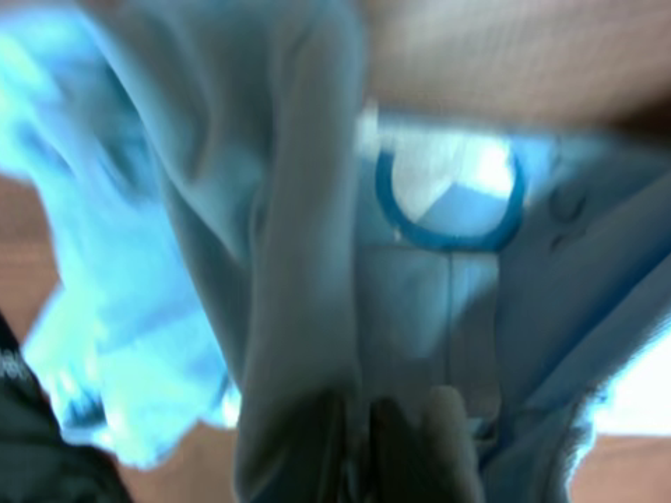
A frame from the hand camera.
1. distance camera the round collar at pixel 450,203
20.8 centimeters
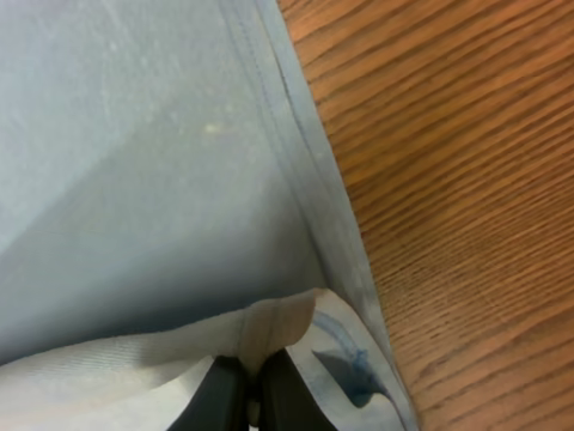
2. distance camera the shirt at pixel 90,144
17.7 centimeters
